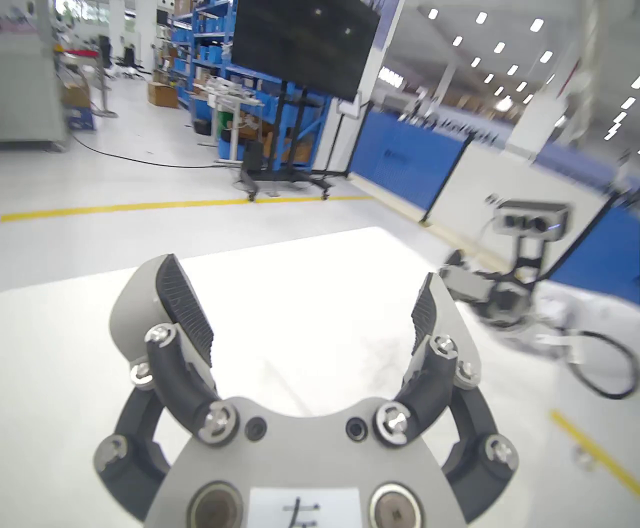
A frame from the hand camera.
(1) Could you estimate how far the spot at pixel (281, 342) is from the camera?
1. 115.5 centimeters
2. 35.2 centimeters
3. 63.7 centimeters
Solution: 2
(2) The spot at pixel (549, 371) — depth?
1. 32.6 centimeters
2. 48.5 centimeters
Solution: 2
(3) Compared with the spot at pixel (83, 482), is the spot at pixel (386, 379) closer to the camera?
1. Yes
2. No
Solution: 2
(4) how far apart the spot at pixel (83, 482) and the spot at pixel (281, 342)
1. 24.3 centimeters
2. 12.8 centimeters
Solution: 1
(5) Work out how far the spot at pixel (101, 80) is from the camera's viewpoint.
1. 1548.6 centimeters
2. 3298.5 centimeters
3. 341.4 centimeters
4. 727.1 centimeters
Solution: 3
(6) How far away does the spot at pixel (131, 502) sit from the point where this was shot?
1. 5.3 centimeters
2. 3.3 centimeters
3. 8.3 centimeters
4. 2.1 centimeters
Solution: 1
(7) The spot at pixel (386, 379) is how far from the spot at pixel (131, 502)?
1. 24.2 centimeters
2. 52.9 centimeters
3. 35.8 centimeters
4. 16.4 centimeters
Solution: 3
